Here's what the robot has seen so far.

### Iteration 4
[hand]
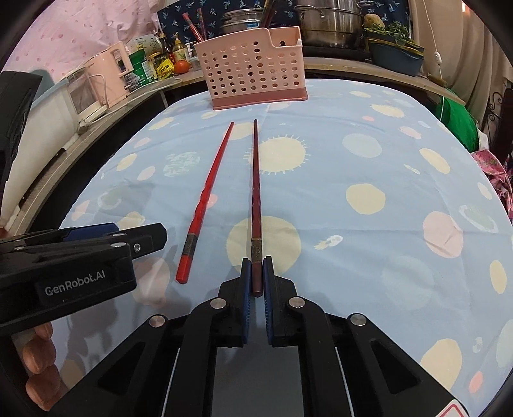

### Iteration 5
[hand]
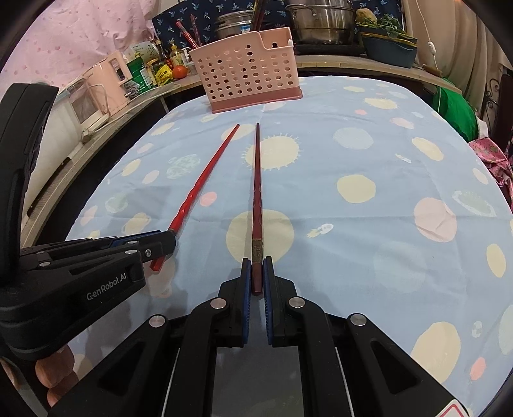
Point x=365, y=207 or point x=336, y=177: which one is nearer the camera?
point x=365, y=207
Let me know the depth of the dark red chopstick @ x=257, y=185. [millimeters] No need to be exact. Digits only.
176
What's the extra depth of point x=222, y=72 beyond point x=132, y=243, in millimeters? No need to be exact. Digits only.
177
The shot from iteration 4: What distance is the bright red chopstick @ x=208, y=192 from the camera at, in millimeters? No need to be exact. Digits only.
182
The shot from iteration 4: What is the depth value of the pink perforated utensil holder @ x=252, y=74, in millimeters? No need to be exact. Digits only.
278
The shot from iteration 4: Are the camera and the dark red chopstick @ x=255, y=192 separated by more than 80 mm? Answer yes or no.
Yes
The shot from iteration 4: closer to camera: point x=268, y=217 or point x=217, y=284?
point x=217, y=284
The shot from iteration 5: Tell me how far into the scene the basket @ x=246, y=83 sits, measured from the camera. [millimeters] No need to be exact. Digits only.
307
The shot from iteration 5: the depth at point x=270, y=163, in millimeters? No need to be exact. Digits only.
202
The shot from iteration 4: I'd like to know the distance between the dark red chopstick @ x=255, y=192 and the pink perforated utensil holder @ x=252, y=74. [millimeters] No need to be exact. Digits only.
247
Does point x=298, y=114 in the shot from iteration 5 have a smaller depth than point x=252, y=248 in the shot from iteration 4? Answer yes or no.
No
